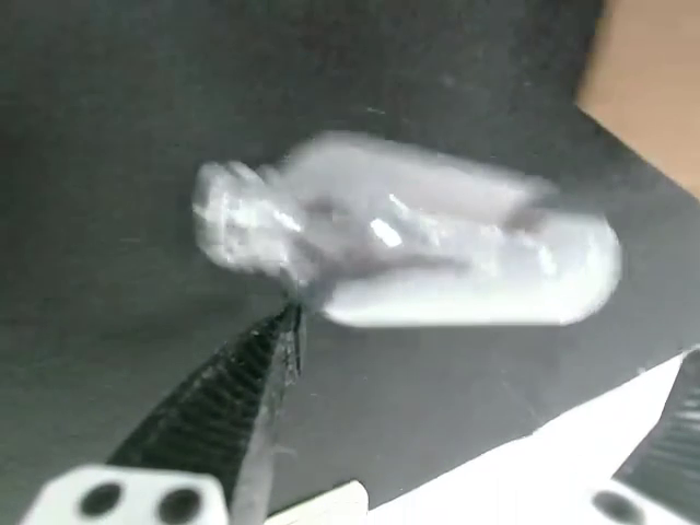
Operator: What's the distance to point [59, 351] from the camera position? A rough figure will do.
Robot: 13 centimetres
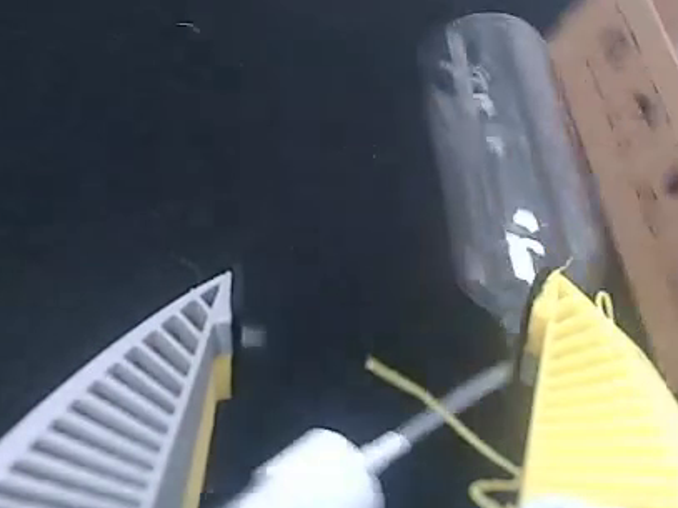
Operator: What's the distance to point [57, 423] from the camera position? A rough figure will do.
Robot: 9 centimetres
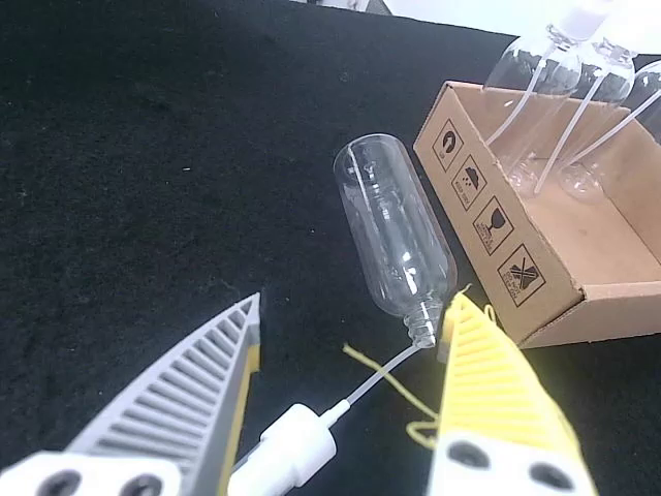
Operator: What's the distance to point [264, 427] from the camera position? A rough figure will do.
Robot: 18 centimetres
